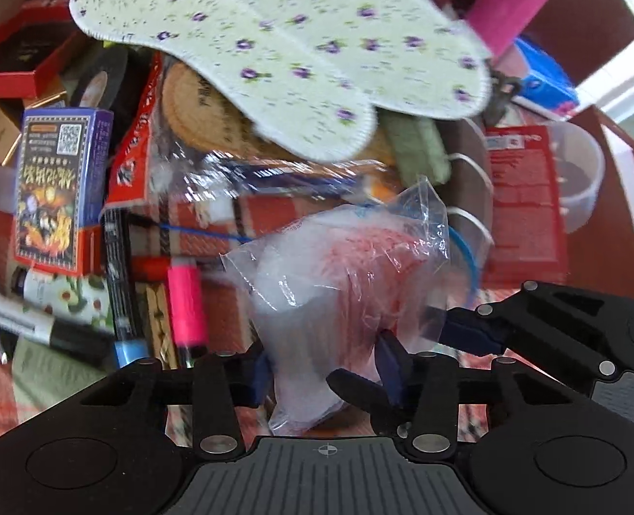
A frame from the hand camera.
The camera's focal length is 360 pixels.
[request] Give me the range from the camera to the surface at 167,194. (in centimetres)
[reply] 14.1 centimetres.
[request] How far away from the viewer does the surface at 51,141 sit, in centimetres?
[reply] 15.0 centimetres.
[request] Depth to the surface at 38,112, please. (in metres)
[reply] 0.147 metres.
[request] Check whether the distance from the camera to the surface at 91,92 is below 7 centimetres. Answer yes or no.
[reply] No.
